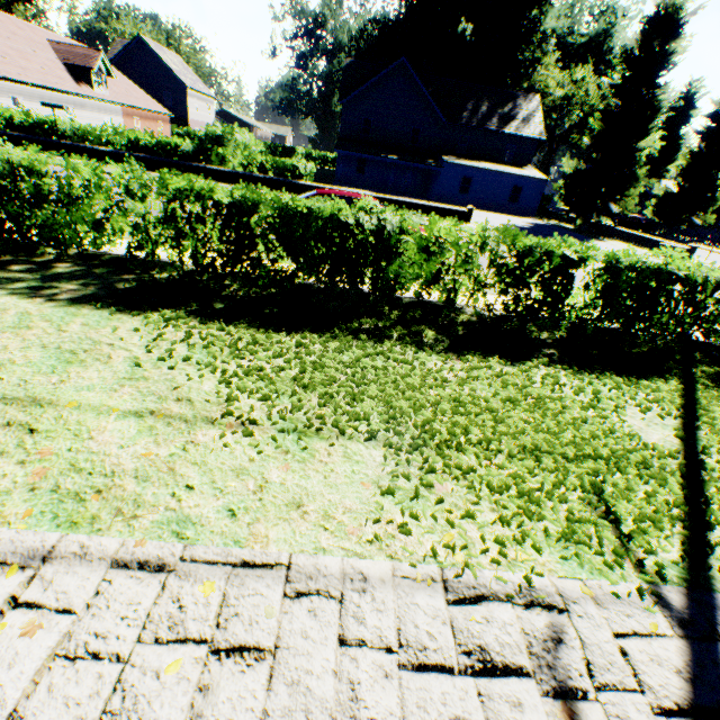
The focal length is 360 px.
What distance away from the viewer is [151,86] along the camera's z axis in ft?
152

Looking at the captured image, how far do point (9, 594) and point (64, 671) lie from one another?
636 millimetres

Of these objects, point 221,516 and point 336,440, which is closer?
point 221,516

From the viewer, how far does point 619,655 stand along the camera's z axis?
2.37 m

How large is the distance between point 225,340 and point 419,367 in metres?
2.77

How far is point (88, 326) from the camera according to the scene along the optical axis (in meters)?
4.92

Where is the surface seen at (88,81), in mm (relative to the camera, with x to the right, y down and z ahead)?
(-23207, -23783, 30750)

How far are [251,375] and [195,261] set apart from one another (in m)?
3.26

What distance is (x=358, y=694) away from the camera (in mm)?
1987

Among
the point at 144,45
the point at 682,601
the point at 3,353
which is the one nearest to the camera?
the point at 682,601

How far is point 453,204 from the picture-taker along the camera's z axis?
115 feet

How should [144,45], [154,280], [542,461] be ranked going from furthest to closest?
1. [144,45]
2. [154,280]
3. [542,461]

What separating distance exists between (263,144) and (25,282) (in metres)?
32.9

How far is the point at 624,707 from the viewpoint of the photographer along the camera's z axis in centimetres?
212

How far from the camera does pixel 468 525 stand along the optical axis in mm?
3061

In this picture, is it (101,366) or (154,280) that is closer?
(101,366)

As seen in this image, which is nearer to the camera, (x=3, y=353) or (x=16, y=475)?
(x=16, y=475)

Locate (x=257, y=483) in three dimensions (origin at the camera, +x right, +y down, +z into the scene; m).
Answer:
(-0.89, 1.06, 3.11)

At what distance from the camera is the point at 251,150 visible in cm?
2970

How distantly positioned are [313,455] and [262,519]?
0.81m

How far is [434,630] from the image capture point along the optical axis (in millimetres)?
2322

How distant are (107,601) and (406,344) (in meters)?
4.61

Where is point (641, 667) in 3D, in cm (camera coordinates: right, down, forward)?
(182, 198, 232)
